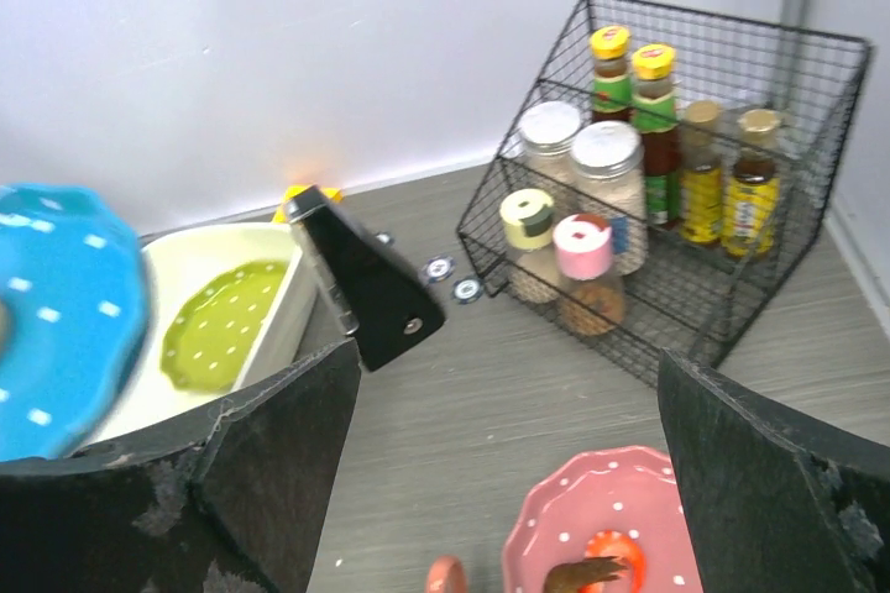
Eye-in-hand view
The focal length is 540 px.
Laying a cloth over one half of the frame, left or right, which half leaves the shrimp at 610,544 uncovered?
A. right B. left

B.

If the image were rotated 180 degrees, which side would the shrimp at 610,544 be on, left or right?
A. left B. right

A.

